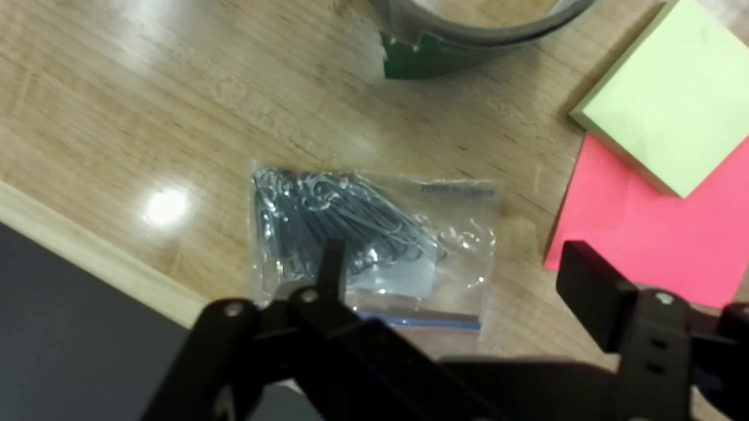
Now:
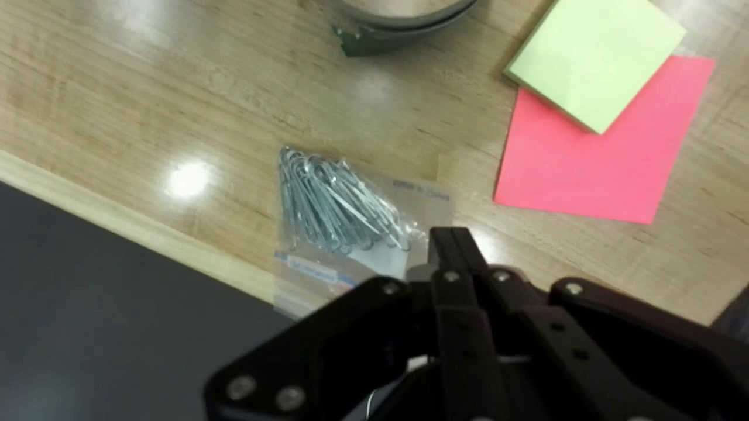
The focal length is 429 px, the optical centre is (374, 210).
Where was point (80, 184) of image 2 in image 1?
[38, 199]
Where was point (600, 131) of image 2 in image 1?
[683, 194]
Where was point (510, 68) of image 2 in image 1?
[582, 109]
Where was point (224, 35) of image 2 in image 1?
[242, 39]
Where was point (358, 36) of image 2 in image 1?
[416, 48]
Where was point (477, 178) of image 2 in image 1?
[525, 235]
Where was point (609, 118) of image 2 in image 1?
[695, 180]
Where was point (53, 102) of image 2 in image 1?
[20, 97]
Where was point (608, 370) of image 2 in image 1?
on the gripper
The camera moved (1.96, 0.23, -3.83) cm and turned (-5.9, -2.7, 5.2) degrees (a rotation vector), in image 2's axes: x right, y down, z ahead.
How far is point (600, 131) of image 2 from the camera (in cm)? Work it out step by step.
Match in image 1: (683, 194)
Lens distortion: small
Without the rotation = (683, 194) rotated by (5.9, 2.7, -5.2) degrees = (714, 118)
Disparity in x = 714 - 600 = 114 px
Pixels from centre = 714 - 374 = 340 px
Depth = (focal length · move right - pixels from centre · move ahead) / disparity = (429 · 1.96 - 340 · (-3.83)) / 114 = (840.84 - (-1302.2)) / 114 = 2143.04 / 114 = 18.8 cm
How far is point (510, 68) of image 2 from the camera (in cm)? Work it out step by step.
Match in image 1: (582, 109)
Lens distortion: small
Without the rotation = (582, 109) rotated by (5.9, 2.7, -5.2) degrees = (602, 37)
Disparity in x = 602 - 510 = 92 px
Pixels from centre = 602 - 374 = 228 px
Depth = (focal length · move right - pixels from centre · move ahead) / disparity = (429 · 1.96 - 228 · (-3.83)) / 92 = (840.84 - (-873.24)) / 92 = 1714.08 / 92 = 18.6 cm
